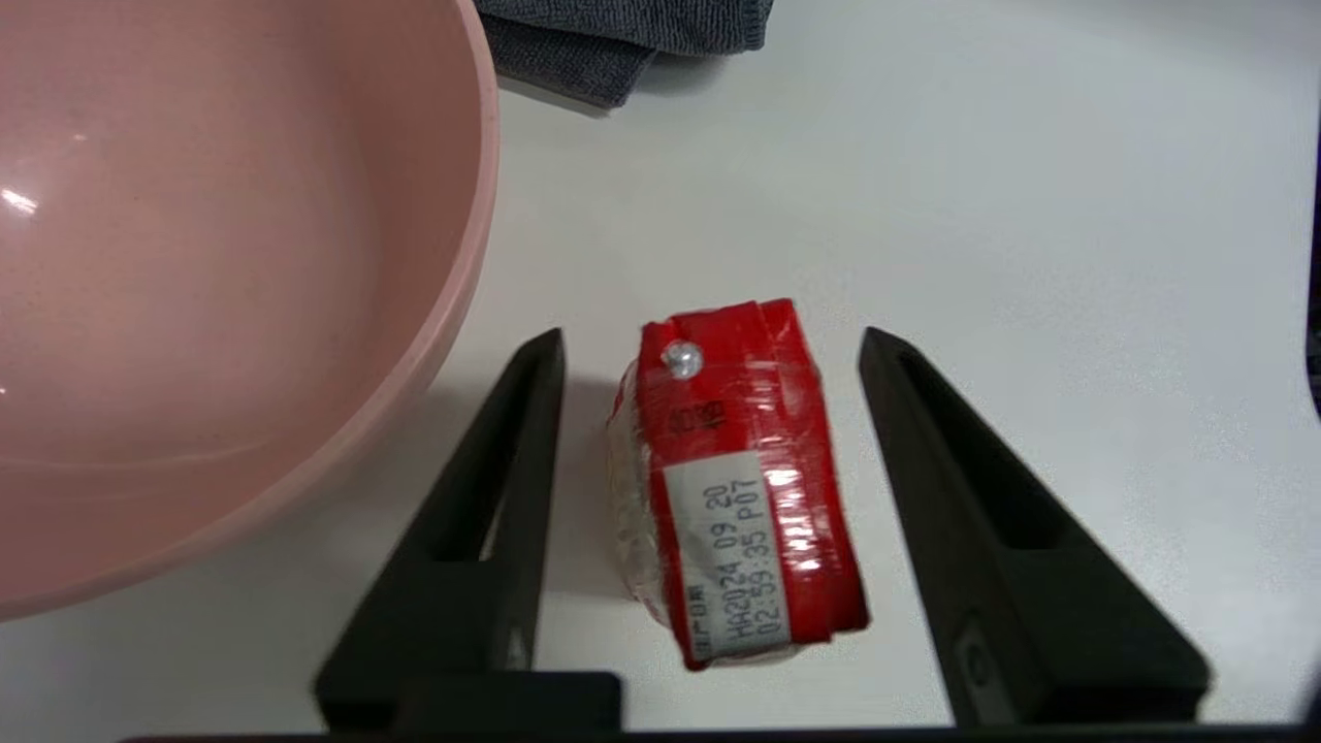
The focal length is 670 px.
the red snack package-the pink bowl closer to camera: red snack package
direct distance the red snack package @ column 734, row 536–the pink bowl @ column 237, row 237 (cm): 16
